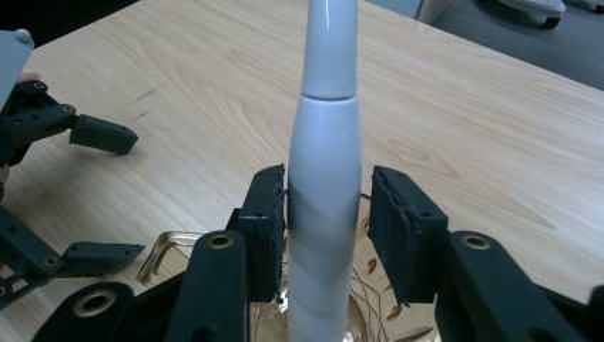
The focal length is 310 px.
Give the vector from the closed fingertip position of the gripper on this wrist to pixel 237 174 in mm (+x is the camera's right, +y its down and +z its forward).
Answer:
(-59, -3, 131)

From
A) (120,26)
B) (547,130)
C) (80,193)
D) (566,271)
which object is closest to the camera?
(566,271)

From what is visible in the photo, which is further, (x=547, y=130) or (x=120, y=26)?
(x=120, y=26)

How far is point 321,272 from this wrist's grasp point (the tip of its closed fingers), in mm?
30

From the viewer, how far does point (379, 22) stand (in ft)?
1.191

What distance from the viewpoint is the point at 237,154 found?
0.830 feet

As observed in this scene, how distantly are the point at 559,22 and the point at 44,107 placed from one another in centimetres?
190.2

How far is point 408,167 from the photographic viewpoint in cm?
24.6

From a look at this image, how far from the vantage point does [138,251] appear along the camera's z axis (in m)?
0.191

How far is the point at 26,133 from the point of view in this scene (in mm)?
190

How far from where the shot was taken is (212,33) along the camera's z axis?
347 mm

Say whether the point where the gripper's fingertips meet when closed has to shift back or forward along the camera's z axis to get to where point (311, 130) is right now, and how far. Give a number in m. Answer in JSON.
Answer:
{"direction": "back", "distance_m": 0.028}

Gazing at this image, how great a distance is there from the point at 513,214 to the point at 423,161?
73 millimetres

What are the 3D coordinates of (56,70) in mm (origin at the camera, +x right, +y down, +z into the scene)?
(-247, -101, 309)

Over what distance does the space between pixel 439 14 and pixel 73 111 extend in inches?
63.32

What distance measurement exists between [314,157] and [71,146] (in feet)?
0.850

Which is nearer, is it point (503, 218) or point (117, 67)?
point (503, 218)

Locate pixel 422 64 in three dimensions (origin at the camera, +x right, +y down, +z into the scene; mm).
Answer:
(125, -110, 319)

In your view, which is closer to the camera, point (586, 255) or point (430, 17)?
point (586, 255)

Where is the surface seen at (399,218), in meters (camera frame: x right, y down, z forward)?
(0.025, 0.012, 0.079)

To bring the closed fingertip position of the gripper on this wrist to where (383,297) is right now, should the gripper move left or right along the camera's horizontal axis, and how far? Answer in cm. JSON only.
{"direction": "right", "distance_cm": 4.2}

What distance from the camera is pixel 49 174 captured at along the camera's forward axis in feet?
0.787

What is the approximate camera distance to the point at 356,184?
0.091m

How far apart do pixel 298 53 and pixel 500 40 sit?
1386mm

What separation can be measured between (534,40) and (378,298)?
5.310 feet

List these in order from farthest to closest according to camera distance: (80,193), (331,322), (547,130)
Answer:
(547,130) → (80,193) → (331,322)

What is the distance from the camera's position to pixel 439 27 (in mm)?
1370
